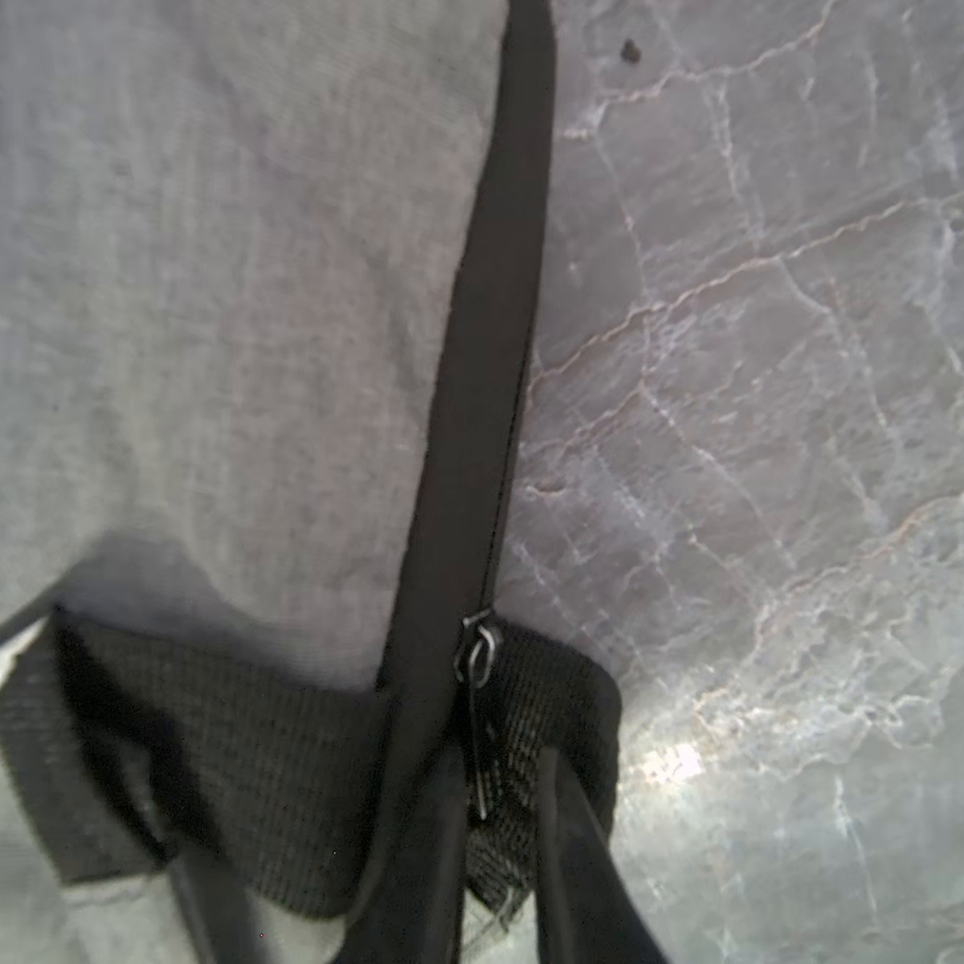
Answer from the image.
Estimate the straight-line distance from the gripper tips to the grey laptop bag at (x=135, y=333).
The gap is 3.4 inches.
